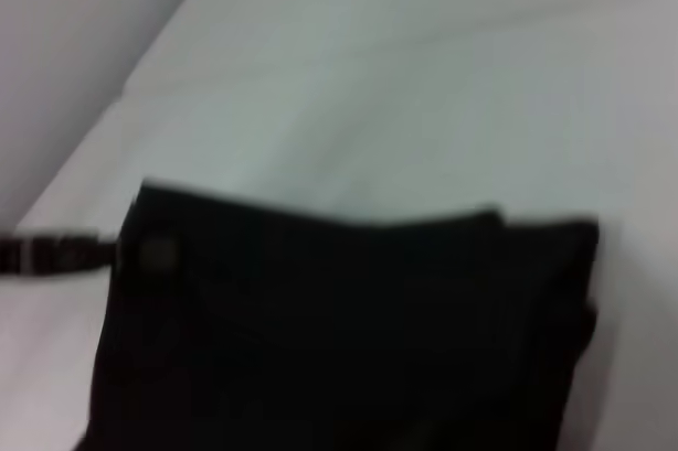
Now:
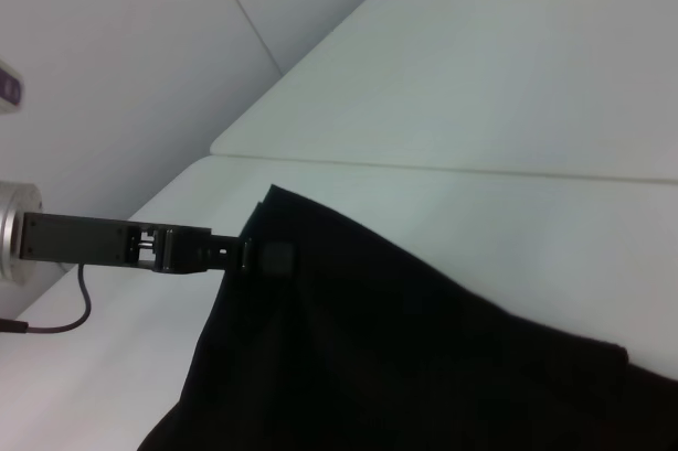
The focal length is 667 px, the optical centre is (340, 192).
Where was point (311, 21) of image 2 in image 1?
out of view
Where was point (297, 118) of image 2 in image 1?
[197, 48]
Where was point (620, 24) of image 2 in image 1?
out of view
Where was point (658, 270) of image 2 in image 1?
[525, 105]
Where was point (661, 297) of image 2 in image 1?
[529, 127]
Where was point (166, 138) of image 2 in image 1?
[74, 97]
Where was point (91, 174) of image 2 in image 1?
[5, 148]
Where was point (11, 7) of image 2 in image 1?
out of view
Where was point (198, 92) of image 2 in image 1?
[95, 43]
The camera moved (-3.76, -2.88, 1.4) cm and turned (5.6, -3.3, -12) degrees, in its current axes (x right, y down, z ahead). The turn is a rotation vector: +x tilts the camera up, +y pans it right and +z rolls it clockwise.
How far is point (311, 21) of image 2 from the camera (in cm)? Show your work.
Match in image 1: out of view, so can't triangulate
Depth ~ 97.1 cm
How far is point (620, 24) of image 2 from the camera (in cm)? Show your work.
Match in image 1: out of view, so can't triangulate
Depth ~ 56.5 cm
